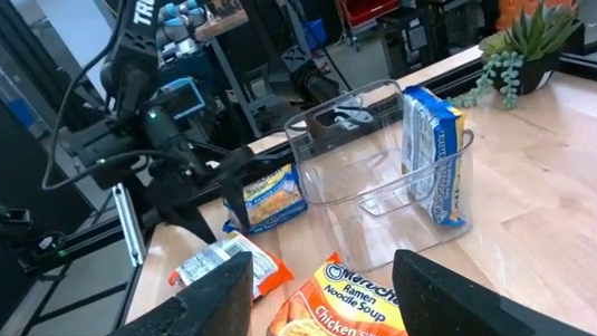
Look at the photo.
Were the yellow-and-blue Maruchan packet at column 433, row 117 exchanged with an item placed at the very middle of the picture, in which direction, left or right, would the yellow-and-blue Maruchan packet at column 433, row 117 be carried? left
If the orange chicken-flavour Maruchan packet at column 336, row 333 were moved slightly leftward in the frame, would it get farther from the yellow-and-blue Maruchan packet at column 433, row 117 in the image? yes
